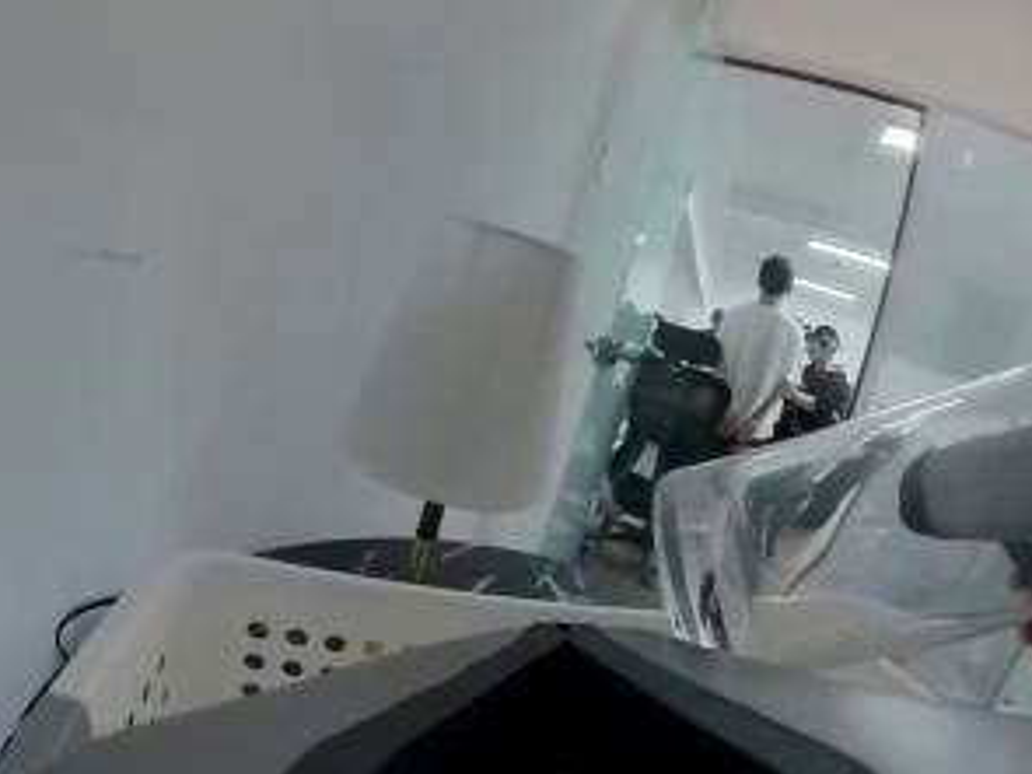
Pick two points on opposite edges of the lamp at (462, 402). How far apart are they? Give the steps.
Actual span ≈ 12.4 cm
Opposite edges: (362, 390), (553, 413)
Span in the image = √((553 − 362)² + (413 − 390)²) = 192 px
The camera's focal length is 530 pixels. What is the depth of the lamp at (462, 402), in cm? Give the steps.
Depth = focal length × actual span ÷ span in the image = 530 × 12.4 ÷ 192 = 34.2 cm
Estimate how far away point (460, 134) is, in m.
0.669
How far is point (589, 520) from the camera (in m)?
2.362
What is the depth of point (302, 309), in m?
0.506
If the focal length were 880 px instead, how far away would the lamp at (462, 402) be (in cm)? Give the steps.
Depth = focal length × actual span ÷ span in the image = 880 × 12.4 ÷ 192 = 56.8 cm
